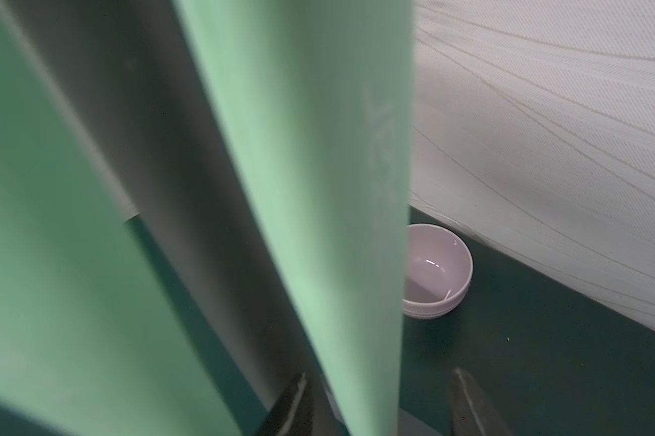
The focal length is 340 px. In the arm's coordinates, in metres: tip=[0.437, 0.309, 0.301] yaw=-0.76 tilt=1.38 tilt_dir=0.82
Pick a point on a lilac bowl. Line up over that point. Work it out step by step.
Lilac bowl: at (439, 255)
Where the gripper would land: below the image
Gap right in the image ≈ 0.076 m
Gap up in the image ≈ 0.276 m
Image right, in the arm's axes = (cos(yaw), sin(yaw)) = (cos(-0.76), sin(-0.76)) = (0.725, -0.689)
Image up, in the arm's axes = (-sin(yaw), cos(yaw)) = (0.689, 0.725)
Move = gap right · image right + gap up · image up = 0.076 · (0.725, -0.689) + 0.276 · (0.689, 0.725) = (0.245, 0.148) m
New position = tip + move = (0.437, 0.309) + (0.245, 0.148) = (0.682, 0.457) m
Distance to move = √(0.245² + 0.148²) = 0.286 m
Lined up to begin with (within 0.02 m)? 0.286 ≥ 0.02, so no
